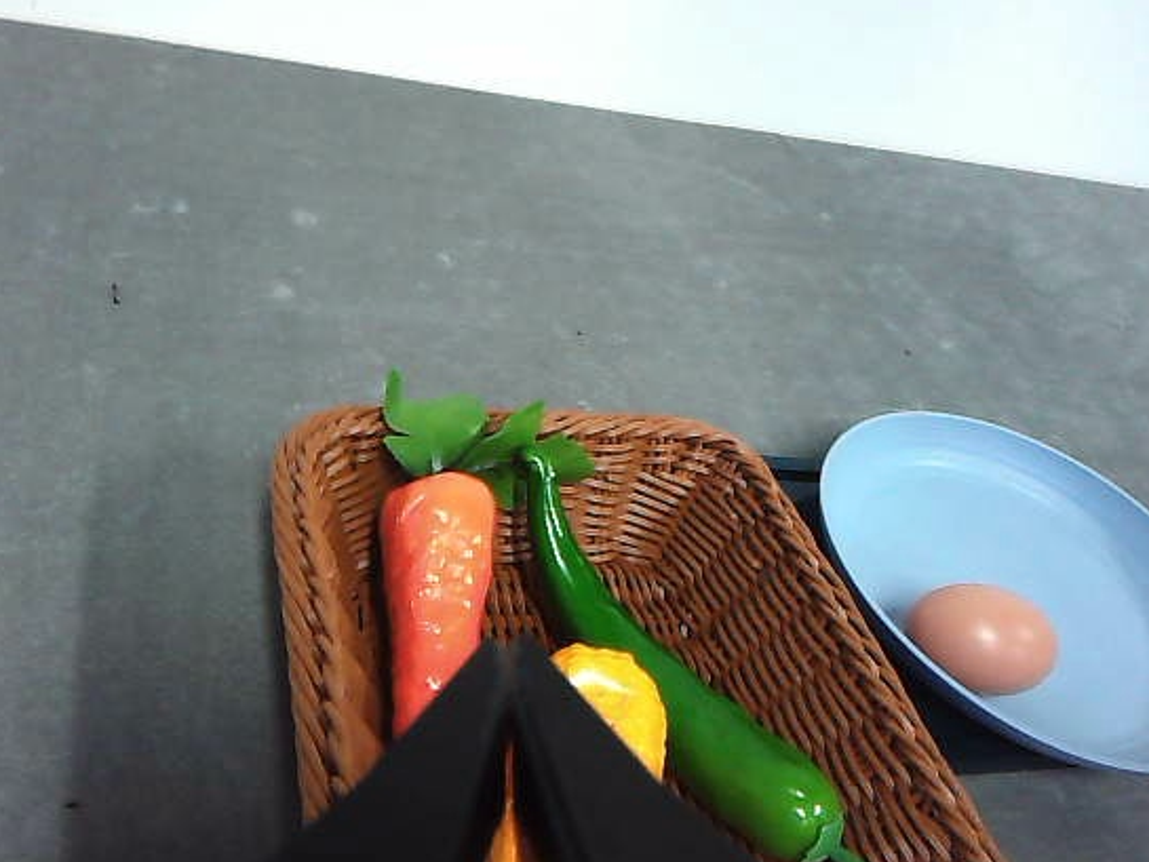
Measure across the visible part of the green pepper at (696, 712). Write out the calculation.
Physical span ≈ 14.7 cm
Opposite edges: (528, 517), (823, 858)
Span in pixels = √((823 - 528)² + (858 - 517)²) = 451 px
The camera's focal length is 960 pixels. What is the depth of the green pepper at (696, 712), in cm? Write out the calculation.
Distance = focal length × physical span / span in pixels = 960 × 14.7 / 451 = 31.3 cm
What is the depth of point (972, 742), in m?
0.396
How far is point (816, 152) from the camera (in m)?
0.847
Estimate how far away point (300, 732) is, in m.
0.256
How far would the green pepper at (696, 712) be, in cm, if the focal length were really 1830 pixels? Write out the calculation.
Distance = focal length × physical span / span in pixels = 1830 × 14.7 / 451 = 59.6 cm
